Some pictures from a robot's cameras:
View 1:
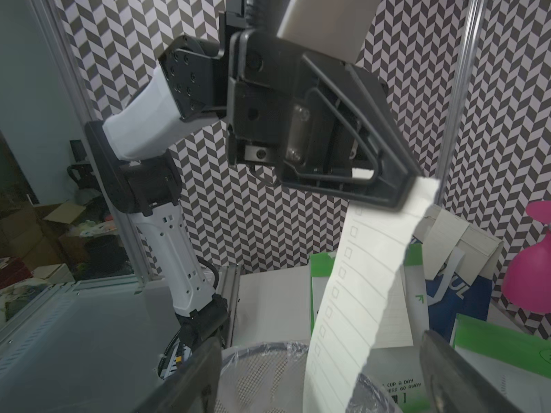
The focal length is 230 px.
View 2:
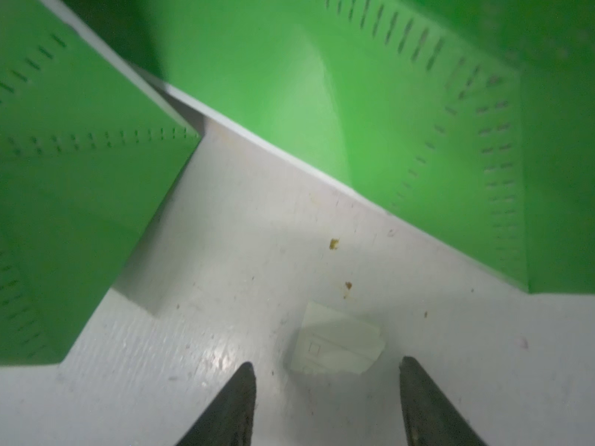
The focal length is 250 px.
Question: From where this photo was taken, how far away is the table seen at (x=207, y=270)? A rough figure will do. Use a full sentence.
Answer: The distance between the camera and the table seen at (x=207, y=270) comes out to 122 mm.

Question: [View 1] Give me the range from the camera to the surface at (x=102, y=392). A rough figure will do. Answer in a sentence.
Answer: The surface at (x=102, y=392) appears at a camera distance of 495 mm.

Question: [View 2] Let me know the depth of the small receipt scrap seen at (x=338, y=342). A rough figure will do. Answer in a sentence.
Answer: Along the camera's viewing axis, the small receipt scrap seen at (x=338, y=342) is 102 mm out.

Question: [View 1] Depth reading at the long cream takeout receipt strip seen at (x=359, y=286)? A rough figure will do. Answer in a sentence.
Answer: The distance between the lens and the long cream takeout receipt strip seen at (x=359, y=286) is 98 mm.

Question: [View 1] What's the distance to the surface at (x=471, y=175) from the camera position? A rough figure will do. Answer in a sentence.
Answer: From where the picture was taken, the surface at (x=471, y=175) is about 633 mm away.

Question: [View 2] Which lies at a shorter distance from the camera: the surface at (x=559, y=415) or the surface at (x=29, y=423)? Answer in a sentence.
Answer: When the surface at (x=559, y=415) and the surface at (x=29, y=423) are compared by distance to the camera, the closer is the surface at (x=559, y=415).

